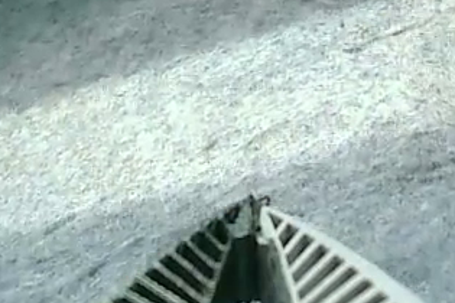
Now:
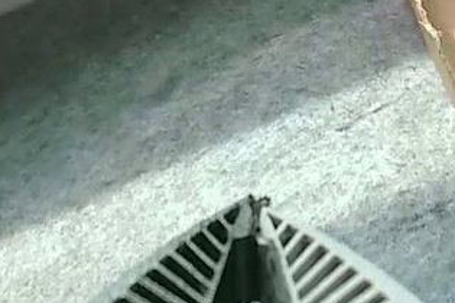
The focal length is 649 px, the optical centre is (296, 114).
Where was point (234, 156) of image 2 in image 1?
[215, 69]
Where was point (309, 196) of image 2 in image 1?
[301, 127]
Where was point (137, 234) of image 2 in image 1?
[85, 148]
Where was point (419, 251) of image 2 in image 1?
[433, 209]
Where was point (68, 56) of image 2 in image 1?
out of view
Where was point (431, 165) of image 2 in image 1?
out of view
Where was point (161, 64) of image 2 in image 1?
out of view
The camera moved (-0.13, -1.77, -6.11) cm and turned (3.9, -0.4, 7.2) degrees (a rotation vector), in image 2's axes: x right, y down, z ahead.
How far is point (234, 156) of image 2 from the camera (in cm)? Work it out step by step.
Match in image 1: (215, 69)
Lens distortion: small
Corrected for the turn = (215, 69) rotated by (-3.9, 0.4, -7.2) degrees = (218, 123)
Disparity in y = 123 − 156 = -33 px
Pixels from centre = 123 − 114 = 9 px
Depth = (focal length × move down − pixels from centre × move ahead) ÷ disparity = (649 × (-1.77) − 9 × (-6.11)) ÷ (-33) = (-1148.73 − (-54.99)) ÷ (-33) = -1093.74 ÷ (-33) = 33.1 cm
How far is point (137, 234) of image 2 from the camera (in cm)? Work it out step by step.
Match in image 1: (85, 148)
Lens distortion: small
Corrected for the turn = (85, 148) rotated by (-3.9, 0.4, -7.2) degrees = (97, 218)
Disparity in x = 97 − 137 = -40 px
Pixels from centre = 97 − 296 = -199 px
Depth = (focal length × move right − pixels from centre × move ahead) ÷ disparity = (649 × (-0.13) − (-199) × (-6.11)) ÷ (-40) = (-84.37 − 1215.89) ÷ (-40) = -1300.26 ÷ (-40) = 32.5 cm
